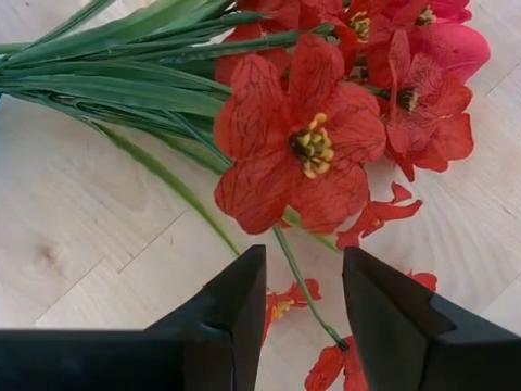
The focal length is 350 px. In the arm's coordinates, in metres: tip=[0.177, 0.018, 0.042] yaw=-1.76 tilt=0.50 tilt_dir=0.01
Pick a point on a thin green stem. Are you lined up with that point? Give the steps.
Thin green stem: pixel (304, 288)
Spot straight below the gripper: (308, 253)
Gap right in the picture ≈ -0.002 m
Gap up in the picture ≈ -0.016 m
Picture right, in the arm's axes = (cos(yaw), sin(yaw)) = (cos(-1.76), sin(-1.76)) = (-0.188, -0.982)
Picture up, in the arm's axes = (-sin(yaw), cos(yaw)) = (0.982, -0.188)
Move = gap right * picture right + gap up * picture up = -0.002 * (-0.188, -0.982) + (-0.016) * (0.982, -0.188) = (-0.015, 0.005) m
Goal = tip + move = (0.177, 0.018) + (-0.015, 0.005) = (0.162, 0.023) m
Length of the move = sqrt((-0.015)^2 + 0.005^2) = 0.016 m
Lined up (within 0.02 m)? 0.016 < 0.02, so yes
